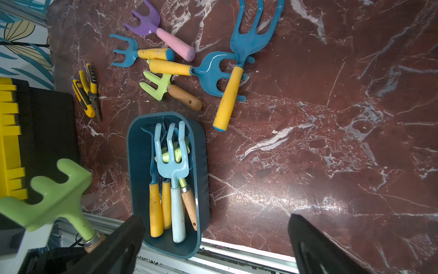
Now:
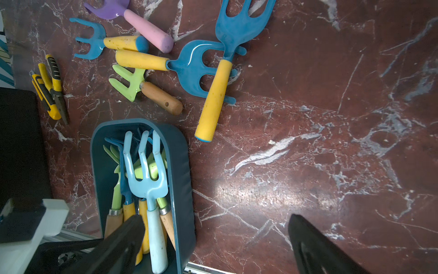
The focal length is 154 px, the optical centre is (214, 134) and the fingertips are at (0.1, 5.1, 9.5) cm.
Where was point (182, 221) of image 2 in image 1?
[200, 198]
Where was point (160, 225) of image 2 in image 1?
[180, 201]
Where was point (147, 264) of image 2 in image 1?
[168, 237]
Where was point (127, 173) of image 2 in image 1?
[156, 157]
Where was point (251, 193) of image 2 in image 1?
[257, 175]
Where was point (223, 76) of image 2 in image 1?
[236, 79]
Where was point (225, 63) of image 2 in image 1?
[238, 69]
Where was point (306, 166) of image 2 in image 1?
[302, 150]
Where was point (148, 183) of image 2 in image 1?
[173, 165]
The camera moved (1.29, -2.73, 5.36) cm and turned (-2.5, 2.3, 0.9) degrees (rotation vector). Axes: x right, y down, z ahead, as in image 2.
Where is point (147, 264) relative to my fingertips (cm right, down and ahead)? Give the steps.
Match in image 1: (168, 237)
Lens distortion: small
Without the rotation = (168, 237) rotated by (2.5, -2.3, -0.9) degrees = (164, 229)
Parallax in y = 229 - 264 = -35 px
Pixels from centre = 229 - 134 = 95 px
Depth = (focal length * move down - pixels from centre * move ahead) / parallax = (154 * (-2.73) - 95 * 5.36) / (-35) = (-420.42 - 509.2) / (-35) = -929.62 / (-35) = 26.6 cm
Right of the camera ~ -11.6 cm
Down from the camera ~ 21.0 cm
From the fingertips = (right, down, depth) - fingertips = (-11.6, 21.0, 26.6) - (0.1, 5.1, 9.5) = (-11.7, 15.9, 17.1) cm
Would the fingertips close on that exact spot? no
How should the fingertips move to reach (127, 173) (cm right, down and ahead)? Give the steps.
Match in image 1: (156, 157)
Lens distortion: small, but non-square pixels can throw off triangulation
Depth ~ 24.0 cm
Right of the camera ~ -13.6 cm
Down from the camera ~ 5.6 cm
From the fingertips = (right, down, depth) - fingertips = (-13.6, 5.6, 24.0) - (0.1, 5.1, 9.5) = (-13.7, 0.5, 14.5) cm
Would the fingertips close on that exact spot? no
